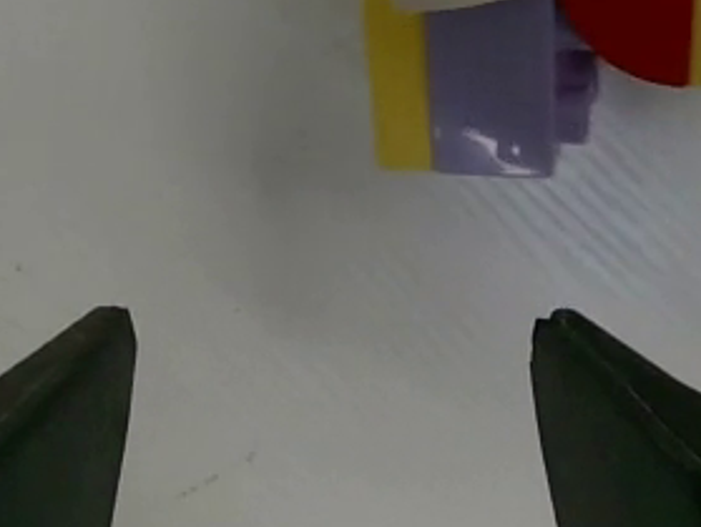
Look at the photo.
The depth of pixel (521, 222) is 19.2 cm.
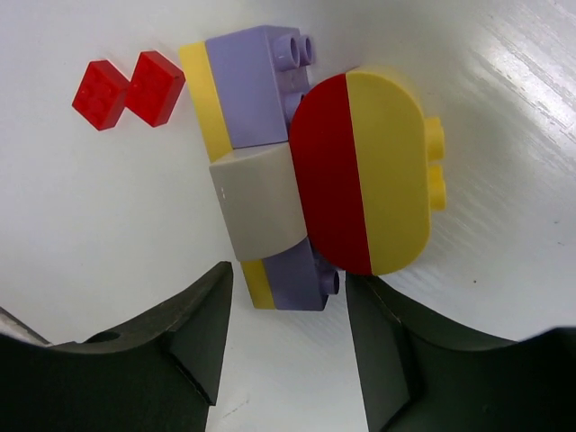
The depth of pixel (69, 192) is 18.6 cm.
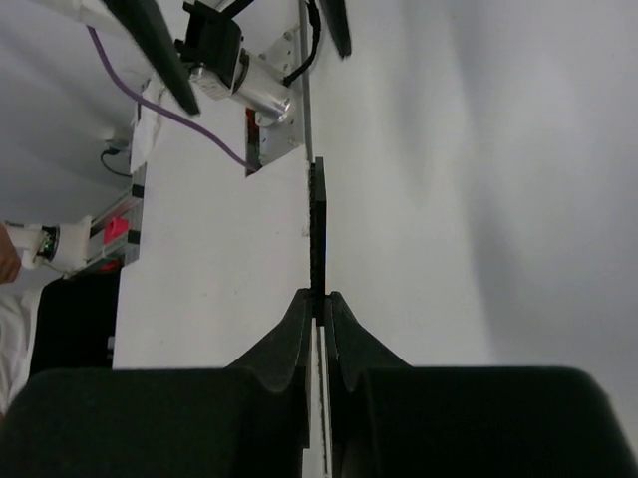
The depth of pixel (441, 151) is 37.9 cm.
